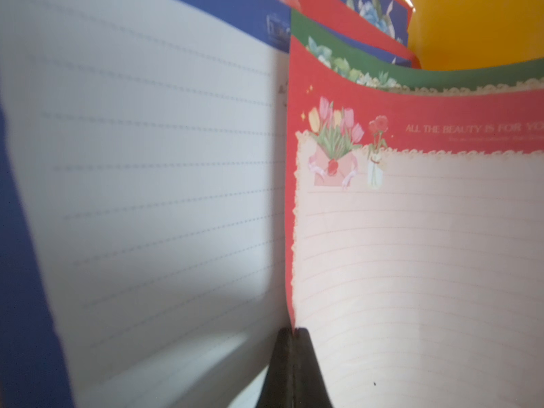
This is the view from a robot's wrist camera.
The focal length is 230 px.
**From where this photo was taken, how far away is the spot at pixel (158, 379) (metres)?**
It's about 0.07 m away.

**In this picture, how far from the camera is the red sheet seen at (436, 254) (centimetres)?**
Maybe 11 cm.

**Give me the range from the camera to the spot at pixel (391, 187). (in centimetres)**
About 11 cm from the camera.

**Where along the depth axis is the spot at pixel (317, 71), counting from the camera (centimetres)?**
Approximately 9 cm.

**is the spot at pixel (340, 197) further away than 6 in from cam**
No

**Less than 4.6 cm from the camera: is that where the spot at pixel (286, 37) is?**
No

